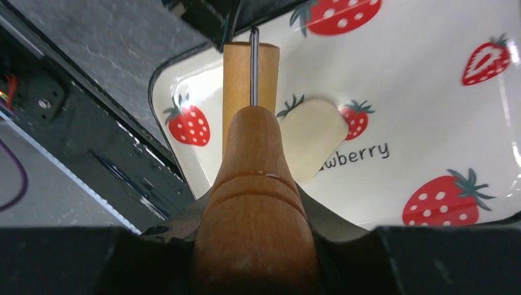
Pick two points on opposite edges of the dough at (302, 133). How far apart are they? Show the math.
Real size ≈ 6.3 cm
Endpoints: (284, 118), (329, 155)
Size in the image = √((329 - 284)² + (155 - 118)²) = 58 px
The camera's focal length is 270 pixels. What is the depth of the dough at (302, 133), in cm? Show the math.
Distance from the camera = focal length · real size / size in the image = 270 · 6.3 / 58 = 29.3 cm
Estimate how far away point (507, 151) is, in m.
0.252
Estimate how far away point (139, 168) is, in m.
0.347
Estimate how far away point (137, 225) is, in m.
0.374
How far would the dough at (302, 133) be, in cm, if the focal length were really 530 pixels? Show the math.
Distance from the camera = focal length · real size / size in the image = 530 · 6.3 / 58 = 57.6 cm
